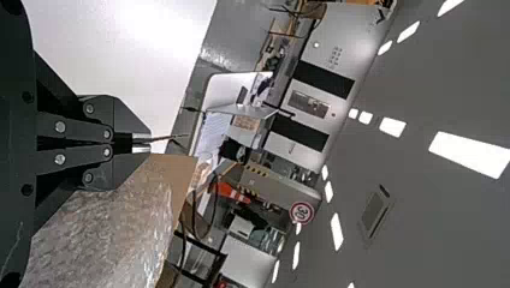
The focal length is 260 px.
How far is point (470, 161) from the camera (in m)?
2.427
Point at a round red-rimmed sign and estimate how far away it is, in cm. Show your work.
Position in the image: (302, 213)
Opposite edges: (290, 213), (313, 213)
Apparent span = 313 − 290 = 23 px
Physical span ≈ 45.0 cm
Depth = focal length × physical span / apparent span = 260 × 45.0 / 23 = 508.7 cm
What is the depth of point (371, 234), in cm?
384.0
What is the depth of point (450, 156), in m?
2.765
